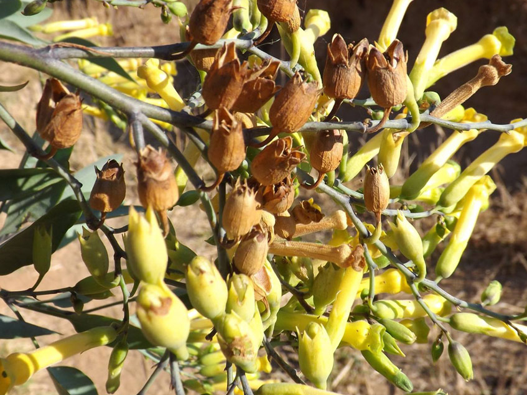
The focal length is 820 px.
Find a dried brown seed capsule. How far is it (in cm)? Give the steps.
Pixel: (387, 78)
Edge pixels: (379, 129), (391, 41)
Apparent size = sqrt((391 - 379)**2 + (129 - 41)**2) = 89 px
Physical size ~ 2.0 cm
Depth = focal length * physical size / apparent size = 820 * 2.0 / 89 = 18.4 cm
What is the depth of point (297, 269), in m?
0.213
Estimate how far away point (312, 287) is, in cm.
21.0
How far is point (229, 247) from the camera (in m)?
0.172
